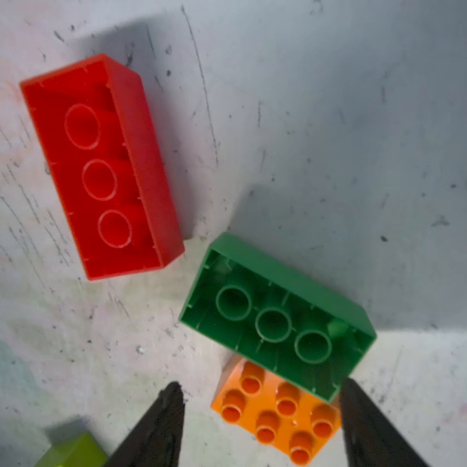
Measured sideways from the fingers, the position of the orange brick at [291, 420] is 0.014 m to the right.
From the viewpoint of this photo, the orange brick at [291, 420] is 0.107 m away.
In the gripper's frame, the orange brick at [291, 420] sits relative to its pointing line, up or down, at 0.021 m down.
